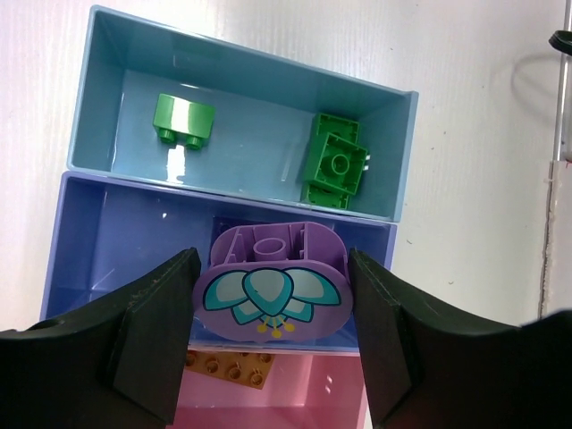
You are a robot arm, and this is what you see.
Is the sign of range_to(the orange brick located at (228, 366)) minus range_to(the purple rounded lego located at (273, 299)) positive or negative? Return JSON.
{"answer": "positive"}
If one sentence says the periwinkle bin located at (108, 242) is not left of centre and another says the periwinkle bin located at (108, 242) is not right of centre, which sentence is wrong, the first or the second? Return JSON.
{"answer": "the first"}
